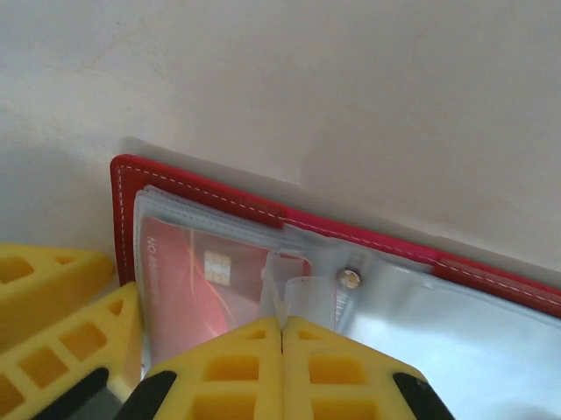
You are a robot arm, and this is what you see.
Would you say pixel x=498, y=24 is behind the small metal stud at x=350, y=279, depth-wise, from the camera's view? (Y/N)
N
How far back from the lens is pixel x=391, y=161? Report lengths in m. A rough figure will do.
0.09 meters
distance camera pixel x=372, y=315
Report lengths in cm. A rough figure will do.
10 centimeters
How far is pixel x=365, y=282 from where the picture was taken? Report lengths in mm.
100 millimeters
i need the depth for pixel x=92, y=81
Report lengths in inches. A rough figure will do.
4 inches
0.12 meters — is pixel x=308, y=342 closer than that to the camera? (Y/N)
Y
